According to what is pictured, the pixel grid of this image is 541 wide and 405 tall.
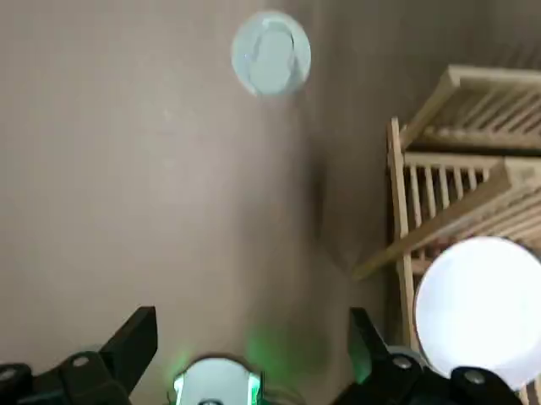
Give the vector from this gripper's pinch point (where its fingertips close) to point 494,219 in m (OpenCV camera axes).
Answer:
(0.243, -0.037, 0.187)

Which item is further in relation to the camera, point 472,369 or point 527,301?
point 527,301

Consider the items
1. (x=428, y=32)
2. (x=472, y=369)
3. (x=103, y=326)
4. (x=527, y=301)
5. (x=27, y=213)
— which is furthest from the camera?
(x=103, y=326)

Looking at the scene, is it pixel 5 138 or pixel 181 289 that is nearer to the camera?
pixel 5 138

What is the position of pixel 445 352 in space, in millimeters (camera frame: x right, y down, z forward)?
(211, 177, 396)

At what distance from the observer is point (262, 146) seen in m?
0.503

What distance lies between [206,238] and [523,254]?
459mm

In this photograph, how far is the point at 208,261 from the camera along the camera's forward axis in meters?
0.595

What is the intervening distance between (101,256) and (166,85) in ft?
1.071

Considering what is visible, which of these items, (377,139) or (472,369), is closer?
(472,369)

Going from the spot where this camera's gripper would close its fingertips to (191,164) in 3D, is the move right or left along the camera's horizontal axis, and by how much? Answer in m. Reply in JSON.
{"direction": "left", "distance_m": 0.118}

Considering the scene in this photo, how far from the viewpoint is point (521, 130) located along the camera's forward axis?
45.7cm

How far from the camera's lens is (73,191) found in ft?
1.730

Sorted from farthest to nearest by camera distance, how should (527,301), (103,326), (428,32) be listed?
(103,326) > (428,32) > (527,301)

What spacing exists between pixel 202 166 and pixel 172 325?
347 mm

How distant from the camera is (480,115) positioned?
1.414 feet

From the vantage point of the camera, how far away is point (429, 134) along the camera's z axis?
46.3cm

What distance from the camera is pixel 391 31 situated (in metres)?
0.436

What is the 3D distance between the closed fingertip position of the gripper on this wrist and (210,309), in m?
0.522

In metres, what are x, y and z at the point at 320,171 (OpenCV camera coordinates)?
(0.078, -0.057, 0.525)

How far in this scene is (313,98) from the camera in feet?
1.554

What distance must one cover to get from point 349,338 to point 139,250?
0.518 metres

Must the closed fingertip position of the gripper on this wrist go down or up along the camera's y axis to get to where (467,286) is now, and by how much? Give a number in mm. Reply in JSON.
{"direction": "down", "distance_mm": 49}

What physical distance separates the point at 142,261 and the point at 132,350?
20.10 inches

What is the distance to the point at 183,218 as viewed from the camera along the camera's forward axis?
555mm

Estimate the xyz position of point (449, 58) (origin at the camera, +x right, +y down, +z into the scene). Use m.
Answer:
(0.247, -0.208, 0.453)

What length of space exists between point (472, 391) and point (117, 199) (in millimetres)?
549
